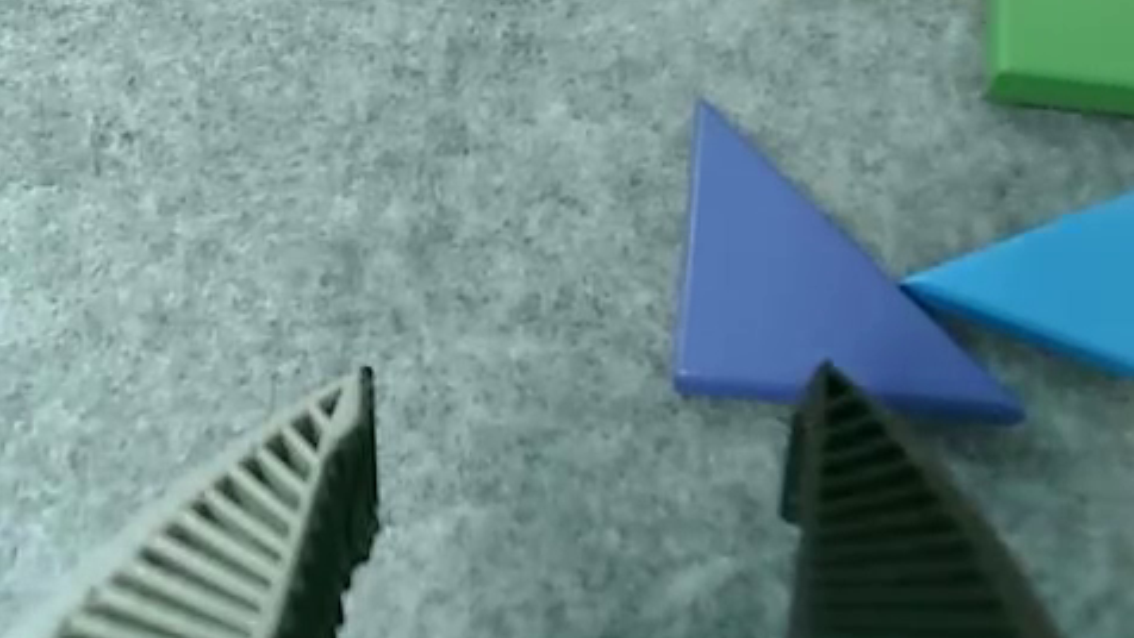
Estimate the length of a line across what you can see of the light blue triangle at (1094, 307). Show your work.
Actual size ≈ 2.0 cm
Opposite edges: (1059, 217), (1119, 372)
Size in pixels = √((1119 − 1059)² + (372 − 217)²) = 166 px
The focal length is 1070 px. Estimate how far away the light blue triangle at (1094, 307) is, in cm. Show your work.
Distance from the camera = focal length × actual size ÷ size in pixels = 1070 × 2.0 ÷ 166 = 12.9 cm
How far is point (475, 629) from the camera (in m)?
0.14
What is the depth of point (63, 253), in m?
0.17
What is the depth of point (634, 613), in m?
0.14
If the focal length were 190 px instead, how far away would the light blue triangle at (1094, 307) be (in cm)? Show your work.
Distance from the camera = focal length × actual size ÷ size in pixels = 190 × 2.0 ÷ 166 = 2.3 cm
